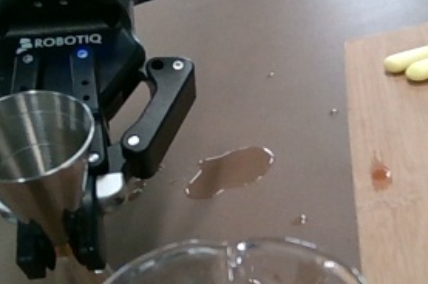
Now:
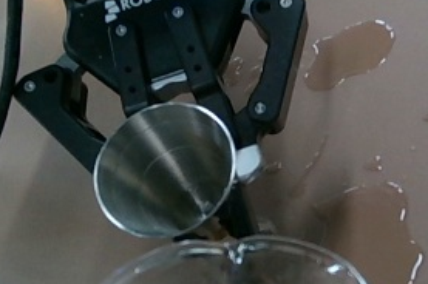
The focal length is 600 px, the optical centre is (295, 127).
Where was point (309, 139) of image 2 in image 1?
[181, 238]
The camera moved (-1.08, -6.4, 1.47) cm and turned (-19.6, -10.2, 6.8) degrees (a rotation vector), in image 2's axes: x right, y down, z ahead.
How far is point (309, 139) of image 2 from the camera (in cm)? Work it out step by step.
In image 1: (181, 238)
Lens distortion: small
Without the rotation = (181, 238) rotated by (19.6, 10.2, -6.8) degrees = (292, 37)
Shift in y = 37 - 139 = -102 px
Pixels from centre = 37 - 127 = -90 px
Depth = (focal length × move down - pixels from centre × move ahead) / shift = (600 × (-6.4) - (-90) × 1.47) / (-102) = (-3840 - (-132.3)) / (-102) = -3707.7 / (-102) = 36.4 cm
